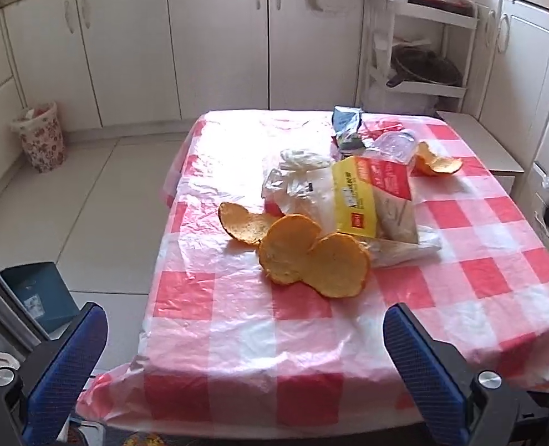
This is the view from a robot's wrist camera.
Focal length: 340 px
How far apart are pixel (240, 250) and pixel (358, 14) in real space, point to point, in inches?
approx 45.2 inches
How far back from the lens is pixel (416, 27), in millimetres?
Depth: 1108 millimetres.
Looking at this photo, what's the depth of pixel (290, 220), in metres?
Roughly 0.326 metres from the viewpoint.
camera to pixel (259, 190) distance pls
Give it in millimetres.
Looks like 440 millimetres.
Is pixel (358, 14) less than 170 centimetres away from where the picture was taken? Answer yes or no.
yes
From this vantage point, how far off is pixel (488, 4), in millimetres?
Roughly 814 millimetres from the viewpoint.
